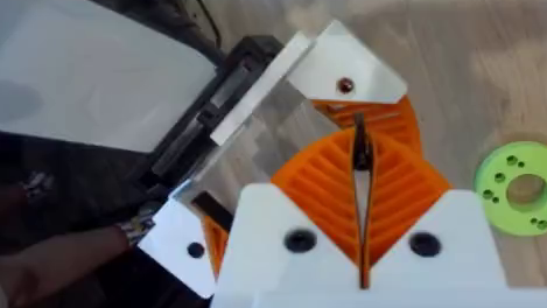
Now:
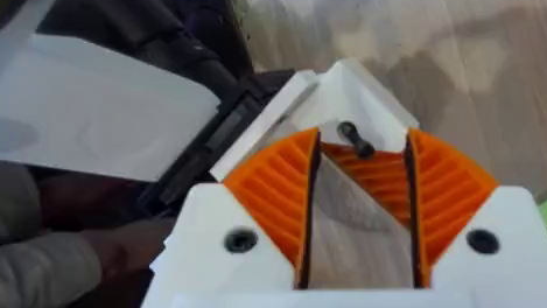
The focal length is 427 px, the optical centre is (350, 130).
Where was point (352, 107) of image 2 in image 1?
[350, 65]
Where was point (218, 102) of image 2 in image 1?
[212, 65]
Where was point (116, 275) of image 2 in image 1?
[25, 301]
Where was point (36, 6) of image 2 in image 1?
out of view
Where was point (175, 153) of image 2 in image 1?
[173, 120]
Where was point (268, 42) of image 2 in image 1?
[217, 19]
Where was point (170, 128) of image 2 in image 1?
[171, 93]
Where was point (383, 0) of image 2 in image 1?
out of view
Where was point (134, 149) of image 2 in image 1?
[135, 116]
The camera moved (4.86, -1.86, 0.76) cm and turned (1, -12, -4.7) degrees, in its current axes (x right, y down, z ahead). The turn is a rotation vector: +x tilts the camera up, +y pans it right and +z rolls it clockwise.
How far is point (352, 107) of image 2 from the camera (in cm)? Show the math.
In image 1: (350, 65)
Lens distortion: small
Without the rotation = (350, 65) rotated by (-1, 12, 4.7) degrees = (446, 75)
Parallax in x = 446 − 352 = 94 px
Pixels from centre = 446 − 350 = 96 px
Depth = (focal length × move right − pixels from centre × move ahead) ÷ parallax = (427 × 4.86 − 96 × 0.76) ÷ 94 = (2075.22 − 72.96) ÷ 94 = 2002.26 ÷ 94 = 21.3 cm
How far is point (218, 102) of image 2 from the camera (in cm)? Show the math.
In image 1: (212, 65)
Lens distortion: small
Without the rotation = (212, 65) rotated by (-1, 12, 4.7) degrees = (311, 68)
Parallax in x = 311 − 218 = 93 px
Pixels from centre = 311 − 350 = -39 px
Depth = (focal length × move right − pixels from centre × move ahead) ÷ parallax = (427 × 4.86 − (-39) × 0.76) ÷ 93 = (2075.22 − (-29.64)) ÷ 93 = 2104.86 ÷ 93 = 22.6 cm
